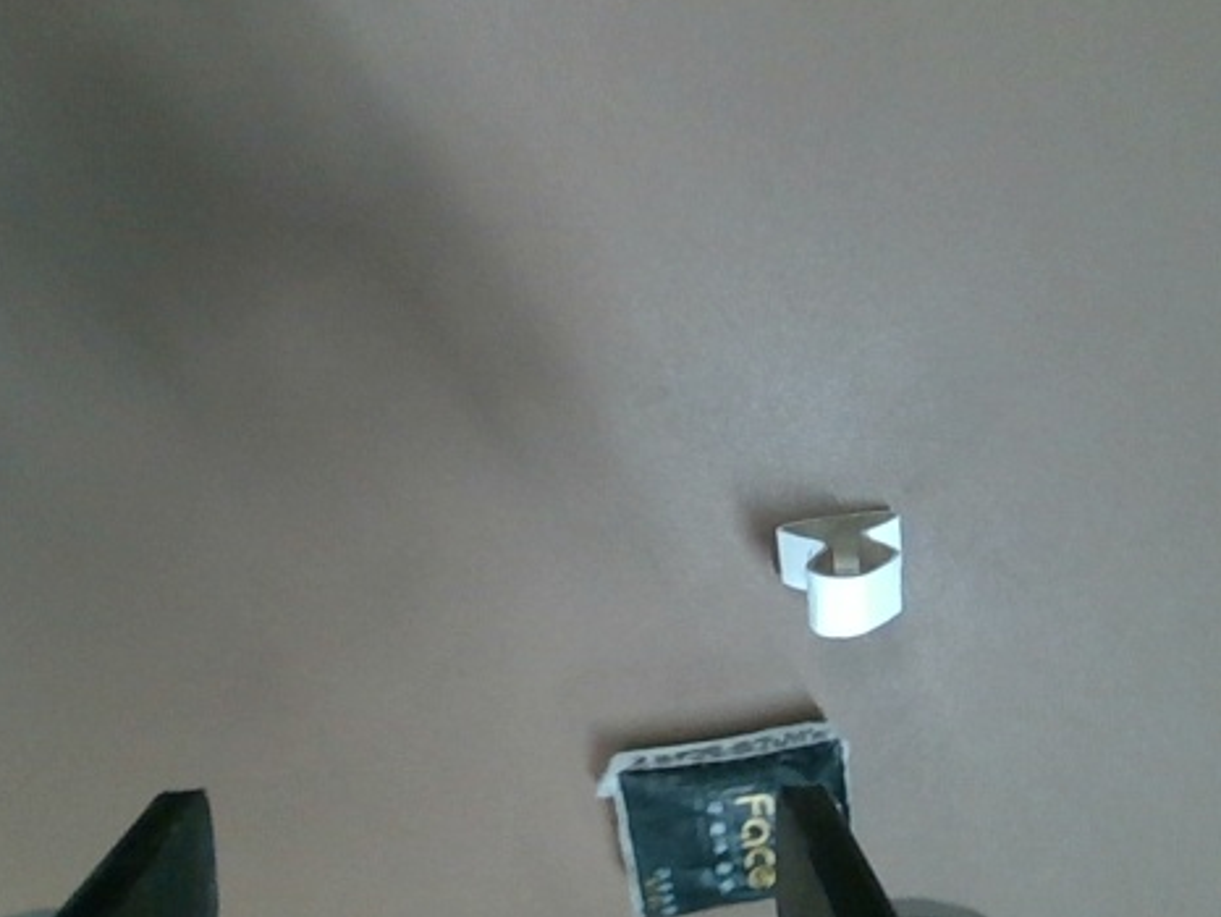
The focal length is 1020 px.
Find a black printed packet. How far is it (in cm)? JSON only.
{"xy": [693, 803], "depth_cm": 32.0}
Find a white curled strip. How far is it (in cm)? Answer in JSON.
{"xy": [845, 556], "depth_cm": 29.8}
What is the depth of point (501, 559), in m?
0.336
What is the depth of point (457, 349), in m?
0.326
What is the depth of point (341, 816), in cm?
34.6
